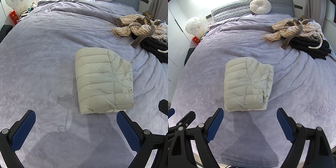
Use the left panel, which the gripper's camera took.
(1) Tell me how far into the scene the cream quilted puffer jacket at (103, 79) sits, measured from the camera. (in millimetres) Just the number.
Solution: 397
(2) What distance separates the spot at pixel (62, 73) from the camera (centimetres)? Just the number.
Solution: 47.6
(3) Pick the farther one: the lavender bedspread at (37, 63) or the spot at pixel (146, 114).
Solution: lavender bedspread at (37, 63)
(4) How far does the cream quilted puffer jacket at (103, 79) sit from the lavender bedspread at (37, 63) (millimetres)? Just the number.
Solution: 375
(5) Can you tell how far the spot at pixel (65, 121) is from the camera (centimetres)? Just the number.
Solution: 36.3
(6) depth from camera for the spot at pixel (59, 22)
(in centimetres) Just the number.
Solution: 76.1
